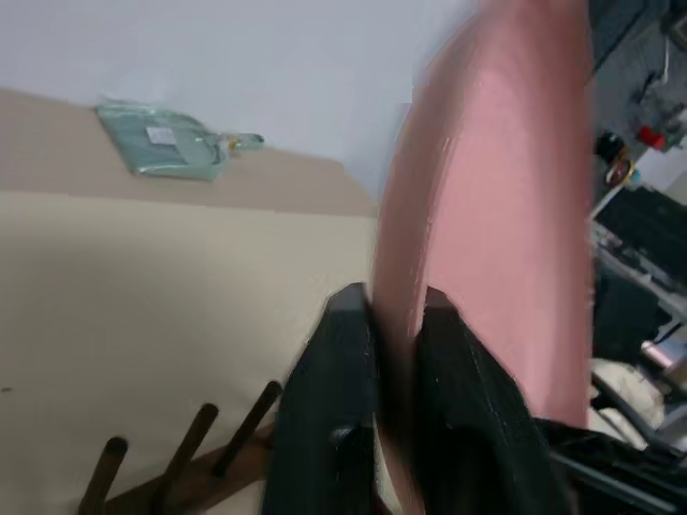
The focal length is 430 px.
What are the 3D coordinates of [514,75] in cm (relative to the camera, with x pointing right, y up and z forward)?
(5.9, 6.4, 14.5)

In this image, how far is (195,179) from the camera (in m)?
0.520

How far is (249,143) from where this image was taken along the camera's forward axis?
0.600 metres

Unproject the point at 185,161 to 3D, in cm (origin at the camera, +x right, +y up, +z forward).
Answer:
(-19.1, 11.9, 50.8)

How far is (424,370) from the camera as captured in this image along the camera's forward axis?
6.5 centimetres

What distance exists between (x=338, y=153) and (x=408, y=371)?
0.813m

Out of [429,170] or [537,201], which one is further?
[537,201]

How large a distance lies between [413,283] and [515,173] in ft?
0.407

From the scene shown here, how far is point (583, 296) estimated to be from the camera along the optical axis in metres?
0.222

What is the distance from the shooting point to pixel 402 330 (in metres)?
0.070

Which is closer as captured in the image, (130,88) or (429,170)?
(429,170)

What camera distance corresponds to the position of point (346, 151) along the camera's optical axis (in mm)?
859

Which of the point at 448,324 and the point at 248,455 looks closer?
the point at 448,324

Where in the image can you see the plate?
(505, 247)

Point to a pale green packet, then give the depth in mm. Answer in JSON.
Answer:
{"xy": [173, 150], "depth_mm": 513}

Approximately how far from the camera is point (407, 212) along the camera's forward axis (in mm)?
71

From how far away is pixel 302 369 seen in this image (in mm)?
63

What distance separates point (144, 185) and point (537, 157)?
1.342 feet
